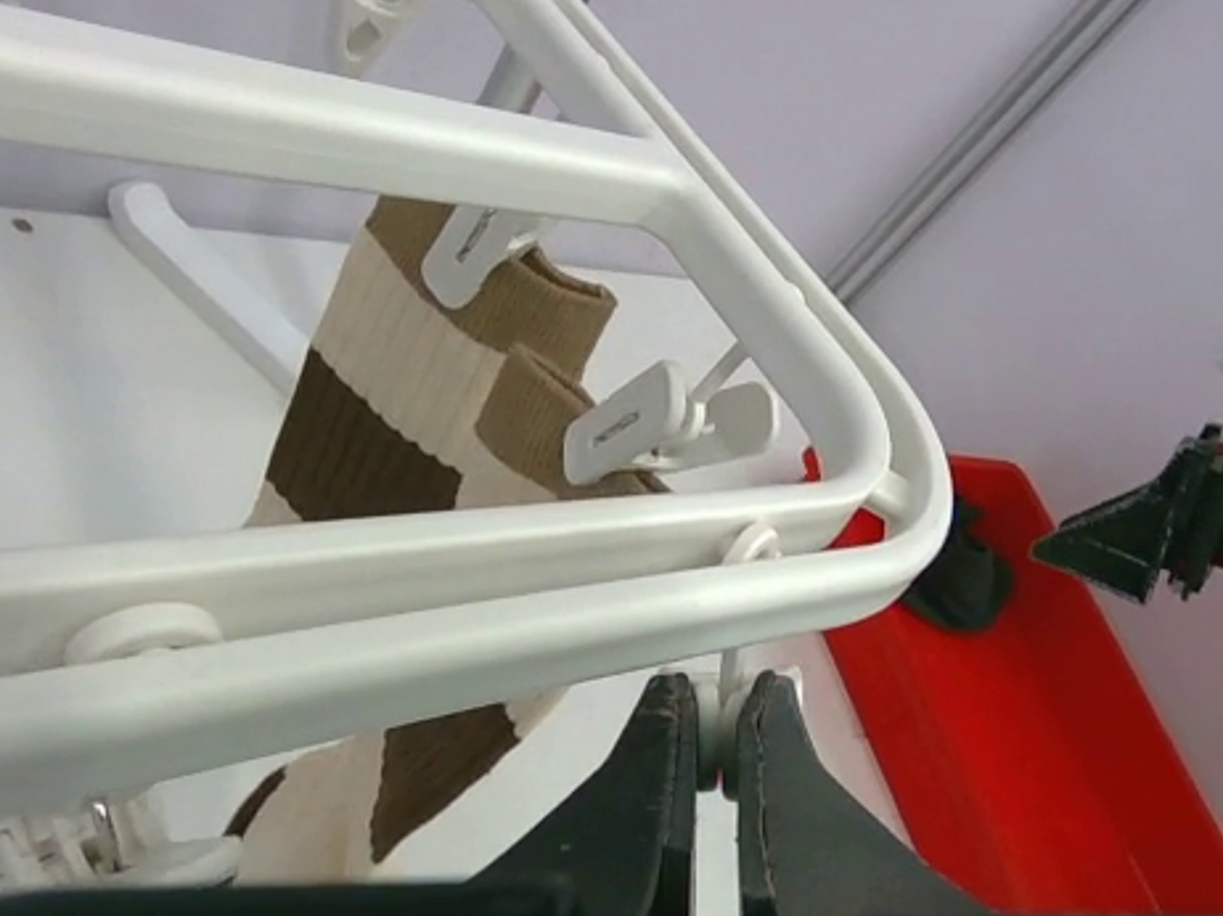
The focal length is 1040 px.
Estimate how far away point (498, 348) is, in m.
0.24
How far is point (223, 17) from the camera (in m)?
0.56
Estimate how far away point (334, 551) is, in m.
0.10
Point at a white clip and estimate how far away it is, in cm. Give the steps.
Position in the image: (477, 239)
Edge pixels: (451, 218), (493, 265)
Apparent size = √((493 - 451)² + (265 - 218)²) = 63 px
Real size ≈ 1.4 cm
Distance from the camera = focal length × real size / apparent size = 1040 × 1.4 / 63 = 23.1 cm
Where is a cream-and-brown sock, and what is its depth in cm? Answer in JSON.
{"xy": [430, 409], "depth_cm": 24.8}
